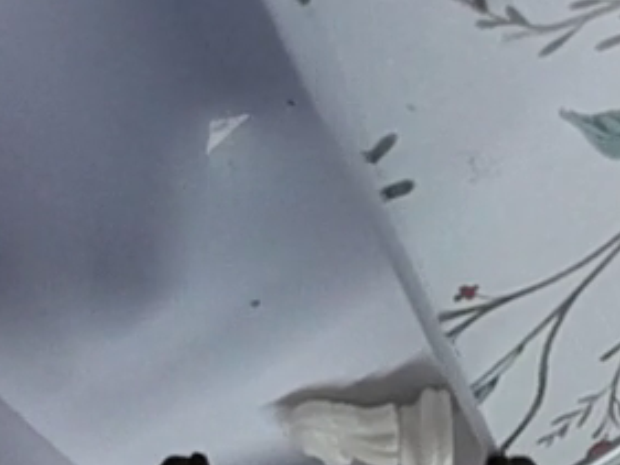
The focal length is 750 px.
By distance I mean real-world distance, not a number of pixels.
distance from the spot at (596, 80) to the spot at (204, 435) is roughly 4 inches
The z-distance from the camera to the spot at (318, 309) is 5 inches.
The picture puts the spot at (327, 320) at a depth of 5 inches.
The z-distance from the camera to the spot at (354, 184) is 4 inches.
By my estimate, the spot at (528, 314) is 5 inches from the camera.
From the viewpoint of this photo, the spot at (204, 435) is 6 inches away.
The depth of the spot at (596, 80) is 4 inches.
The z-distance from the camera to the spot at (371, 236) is 5 inches.
